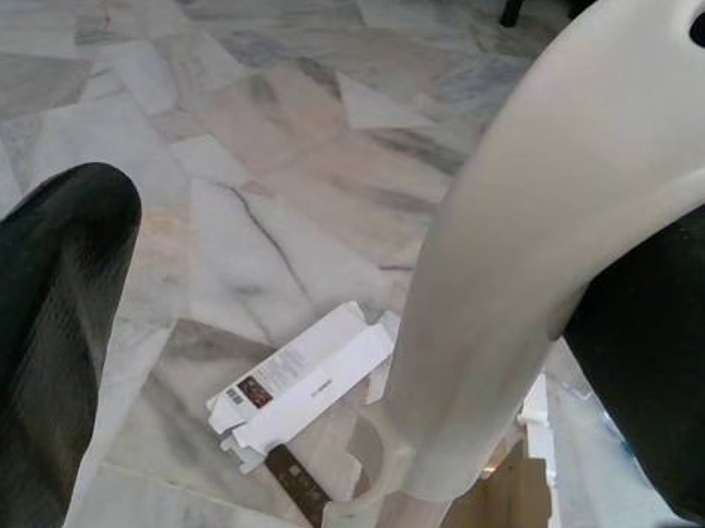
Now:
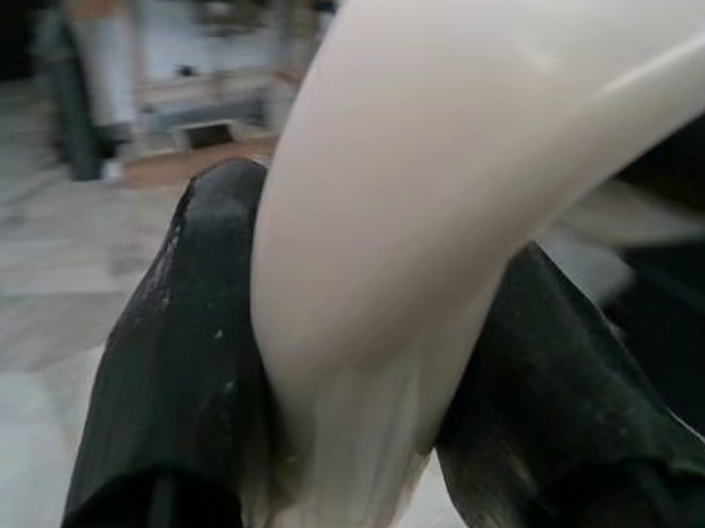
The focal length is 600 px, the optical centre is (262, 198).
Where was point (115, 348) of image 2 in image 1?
on the gripper
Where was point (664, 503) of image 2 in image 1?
on the gripper
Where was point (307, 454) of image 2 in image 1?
moved
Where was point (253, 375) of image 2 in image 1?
on the gripper
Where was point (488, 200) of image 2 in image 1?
moved
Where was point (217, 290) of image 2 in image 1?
on the gripper
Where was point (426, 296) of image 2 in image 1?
moved
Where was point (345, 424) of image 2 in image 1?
moved
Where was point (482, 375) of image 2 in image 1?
on the gripper
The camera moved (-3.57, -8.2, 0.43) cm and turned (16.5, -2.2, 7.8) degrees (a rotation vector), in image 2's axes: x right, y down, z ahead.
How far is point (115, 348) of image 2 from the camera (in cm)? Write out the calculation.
Match in image 1: it moves with the camera, so can't triangulate
Depth by eye ≈ 6.1 cm
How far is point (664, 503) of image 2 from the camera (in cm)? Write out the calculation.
Match in image 1: it moves with the camera, so can't triangulate
Depth by eye ≈ 6.3 cm
